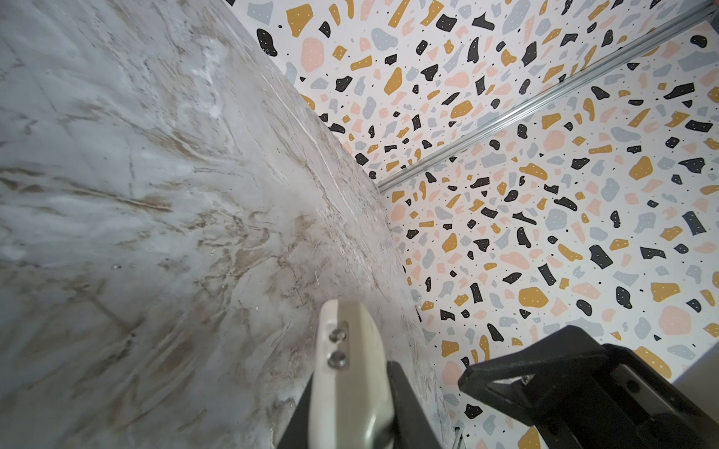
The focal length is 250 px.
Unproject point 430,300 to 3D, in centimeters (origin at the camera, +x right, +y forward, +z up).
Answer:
(23.6, 78.8, -18.9)

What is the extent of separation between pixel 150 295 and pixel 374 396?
0.16 metres

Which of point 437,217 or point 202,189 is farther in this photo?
point 437,217

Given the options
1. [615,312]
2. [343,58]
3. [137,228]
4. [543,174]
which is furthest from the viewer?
[543,174]

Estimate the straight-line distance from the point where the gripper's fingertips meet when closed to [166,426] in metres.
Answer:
0.12

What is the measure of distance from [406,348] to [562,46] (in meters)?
0.80

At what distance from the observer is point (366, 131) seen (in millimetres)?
724

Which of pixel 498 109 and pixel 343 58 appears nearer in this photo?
pixel 343 58

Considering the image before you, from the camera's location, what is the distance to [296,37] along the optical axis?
0.49m

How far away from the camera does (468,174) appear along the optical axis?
833 millimetres

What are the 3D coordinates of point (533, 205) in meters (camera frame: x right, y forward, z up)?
(0.521, 0.735, 0.084)

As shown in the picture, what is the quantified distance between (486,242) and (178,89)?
787 millimetres

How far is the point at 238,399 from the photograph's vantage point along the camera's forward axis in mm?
180

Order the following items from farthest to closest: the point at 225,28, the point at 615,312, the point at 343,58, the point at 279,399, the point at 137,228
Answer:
the point at 615,312, the point at 343,58, the point at 225,28, the point at 279,399, the point at 137,228

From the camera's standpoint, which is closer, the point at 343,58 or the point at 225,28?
the point at 225,28

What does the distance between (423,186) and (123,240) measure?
33.40 inches

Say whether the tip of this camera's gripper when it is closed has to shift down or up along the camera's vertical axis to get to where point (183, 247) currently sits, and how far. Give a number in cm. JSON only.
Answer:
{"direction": "up", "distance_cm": 4.3}

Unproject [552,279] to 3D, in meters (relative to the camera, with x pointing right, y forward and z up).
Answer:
(0.529, 0.675, -0.109)

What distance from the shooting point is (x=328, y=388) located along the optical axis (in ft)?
0.20

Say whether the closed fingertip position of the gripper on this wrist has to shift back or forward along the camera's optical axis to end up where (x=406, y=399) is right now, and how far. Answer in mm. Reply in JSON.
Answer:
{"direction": "back", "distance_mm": 22}

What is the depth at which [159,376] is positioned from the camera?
14.5 cm

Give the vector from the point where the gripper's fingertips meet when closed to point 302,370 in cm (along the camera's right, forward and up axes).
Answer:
(-5.0, 15.0, -7.1)

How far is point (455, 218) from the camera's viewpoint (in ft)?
2.68

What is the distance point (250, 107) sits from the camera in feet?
1.12

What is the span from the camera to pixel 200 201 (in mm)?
213

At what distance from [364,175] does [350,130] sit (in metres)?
0.14

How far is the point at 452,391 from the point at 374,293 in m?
0.44
